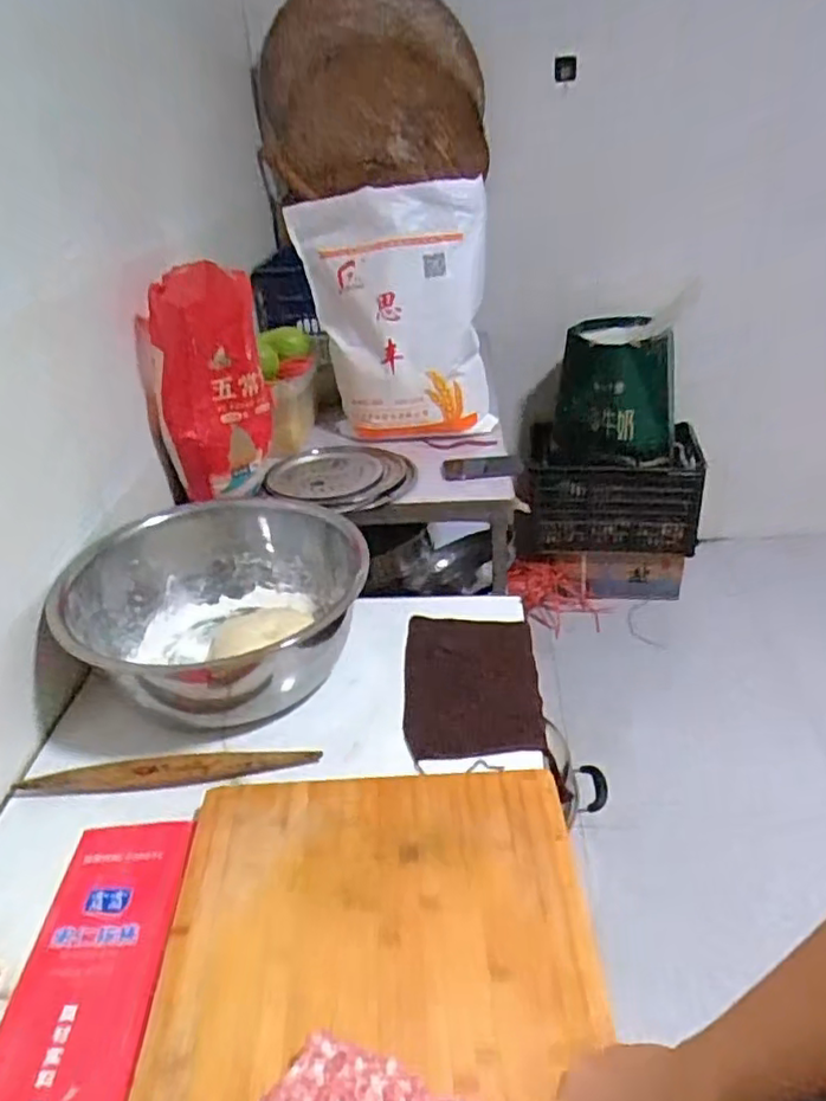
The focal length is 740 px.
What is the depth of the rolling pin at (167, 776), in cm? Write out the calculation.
Opposite edges: (13, 787), (321, 756)
Actual size ≈ 35.0 cm
Size in pixels = sqrt((321 - 13)^2 + (787 - 756)^2) = 310 px
Depth = focal length * actual size / size in pixels = 740 * 35.0 / 310 = 83.5 cm
